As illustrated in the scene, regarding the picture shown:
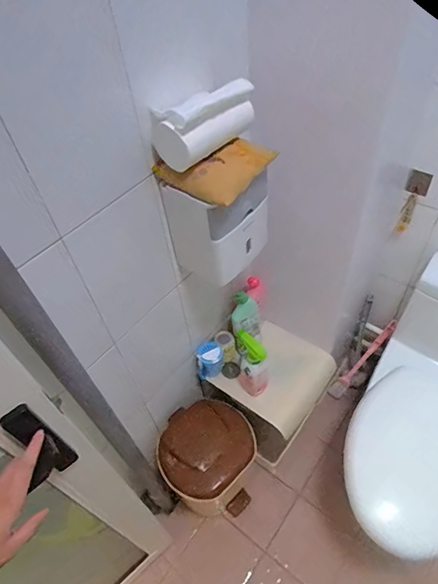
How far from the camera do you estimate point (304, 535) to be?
1.23m

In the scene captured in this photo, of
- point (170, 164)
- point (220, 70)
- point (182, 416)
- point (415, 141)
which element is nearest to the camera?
point (170, 164)

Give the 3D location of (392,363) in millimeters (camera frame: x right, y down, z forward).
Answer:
(488, 202, 1120)

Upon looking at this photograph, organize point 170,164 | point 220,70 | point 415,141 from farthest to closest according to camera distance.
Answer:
point 415,141
point 220,70
point 170,164

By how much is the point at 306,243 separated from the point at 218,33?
579 millimetres

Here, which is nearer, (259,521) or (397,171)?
(397,171)

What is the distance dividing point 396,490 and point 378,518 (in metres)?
0.08

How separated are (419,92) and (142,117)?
652mm

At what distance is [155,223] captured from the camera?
805 mm

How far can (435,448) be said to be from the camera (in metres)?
1.02

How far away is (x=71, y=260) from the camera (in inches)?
27.45

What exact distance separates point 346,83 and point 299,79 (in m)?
0.11

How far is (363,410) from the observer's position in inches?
43.64

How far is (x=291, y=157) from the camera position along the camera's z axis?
1.03m

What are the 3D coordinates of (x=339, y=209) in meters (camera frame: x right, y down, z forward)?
(0.330, -0.226, 1.084)

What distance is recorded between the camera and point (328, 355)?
3.774ft

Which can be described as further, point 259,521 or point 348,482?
point 259,521

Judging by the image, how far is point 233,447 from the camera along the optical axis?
109.7cm

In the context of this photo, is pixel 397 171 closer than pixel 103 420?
No

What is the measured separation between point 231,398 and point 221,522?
414 mm

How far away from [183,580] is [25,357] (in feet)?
2.98

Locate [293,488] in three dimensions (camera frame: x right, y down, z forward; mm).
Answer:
(242, 640, 1293)

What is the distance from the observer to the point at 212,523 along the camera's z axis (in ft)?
4.05
